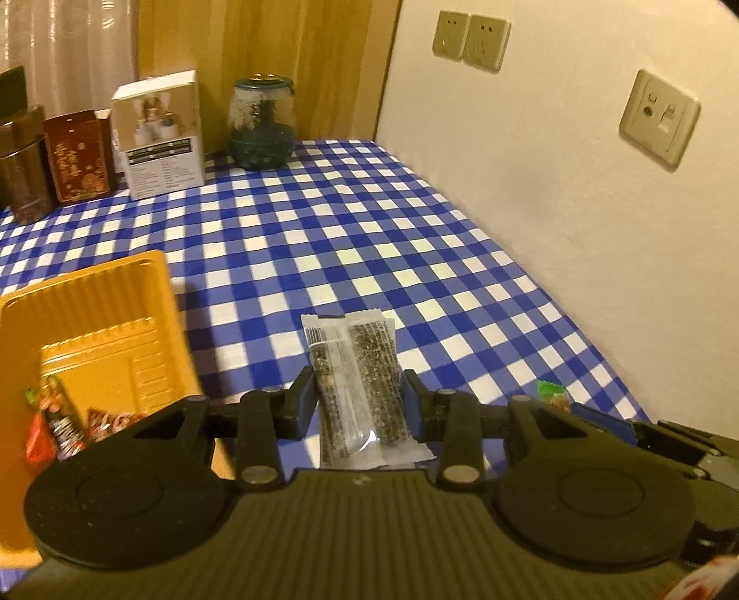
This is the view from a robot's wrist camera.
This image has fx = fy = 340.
**Question:** What's the camera depth reading for the surface at x=337, y=178? Give it in inches.
**Answer:** In this image, the depth of the surface at x=337, y=178 is roughly 23.0 inches.

**Question:** Please report the distance between the lens and the surface at x=98, y=174. Give it in inches.
**Answer:** Along the camera's viewing axis, the surface at x=98, y=174 is 17.0 inches out.

**Question:** The jar at x=262, y=125: more than 10 inches from the lens or not? Write 1 for yes and 0 for no.
**Answer:** 1

**Question:** Quick sanity check: the tray at x=93, y=323 more than 20 inches out from the camera? Write 1 for yes and 0 for no.
**Answer:** 0

**Question:** Please tell me the depth of the surface at x=332, y=75 as seen from the camera. Give it in inches.
**Answer:** From where the picture was taken, the surface at x=332, y=75 is about 23.8 inches away.

**Question:** Between the tray at x=93, y=323 and the jar at x=262, y=125, what's the distance? Give it in inches.
**Answer:** The real-world distance between the tray at x=93, y=323 and the jar at x=262, y=125 is approximately 15.8 inches.

